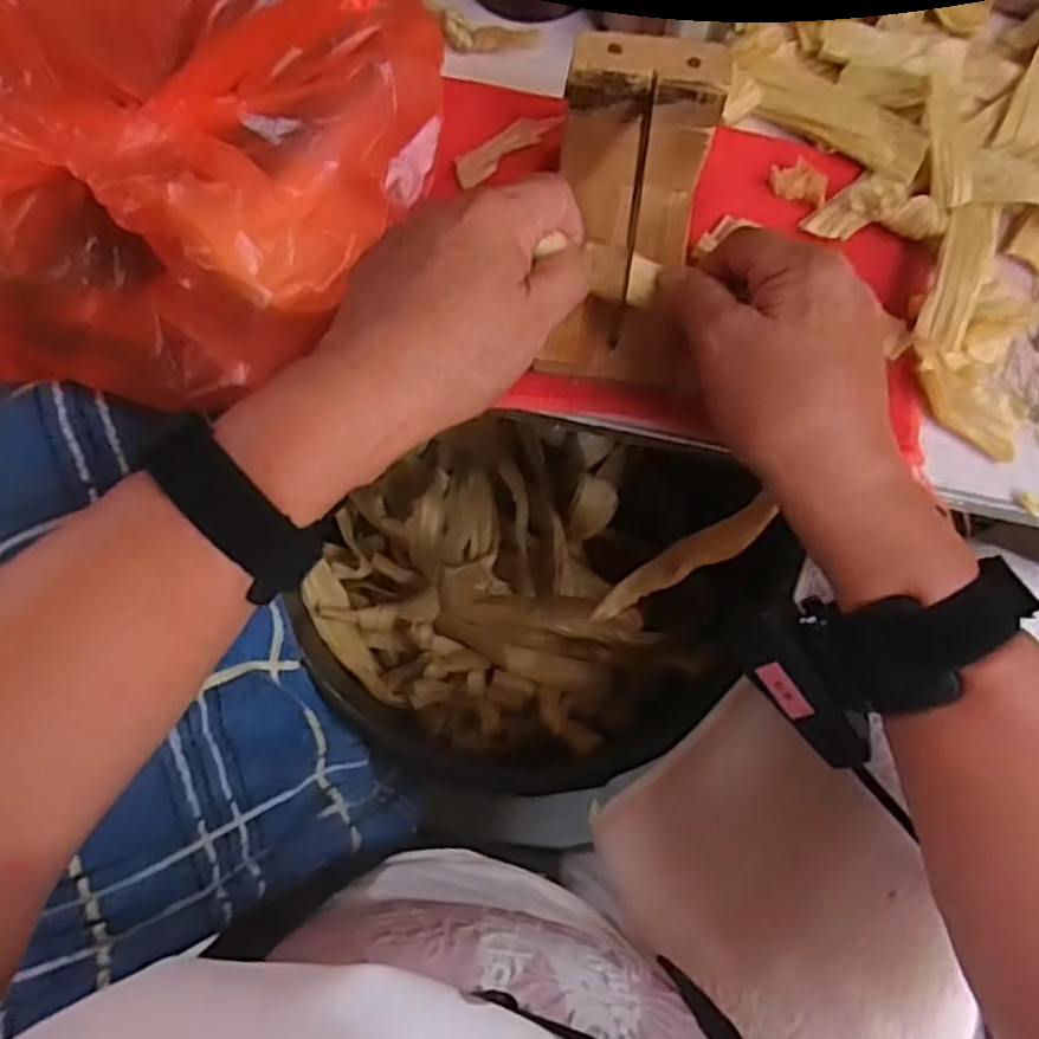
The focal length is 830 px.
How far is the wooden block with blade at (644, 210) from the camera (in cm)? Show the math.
Opposite edges: (653, 37), (609, 381)
True span ≈ 13.8 cm
Apparent span = √((653 - 609)² + (381 - 37)²) = 347 px
Distance = focal length · true span / apparent span = 830 · 13.8 / 347 = 33.0 cm
